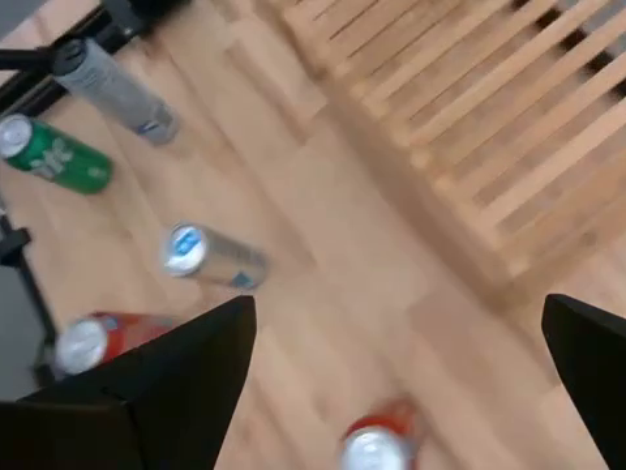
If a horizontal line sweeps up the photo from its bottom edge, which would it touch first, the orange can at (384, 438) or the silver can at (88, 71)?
The orange can.
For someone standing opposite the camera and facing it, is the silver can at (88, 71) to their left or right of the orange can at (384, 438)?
Right.
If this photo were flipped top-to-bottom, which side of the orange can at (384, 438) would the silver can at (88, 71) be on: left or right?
Left.
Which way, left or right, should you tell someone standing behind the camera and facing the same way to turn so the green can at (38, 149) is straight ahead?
Left.
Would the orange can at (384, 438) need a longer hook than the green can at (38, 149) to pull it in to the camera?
No.
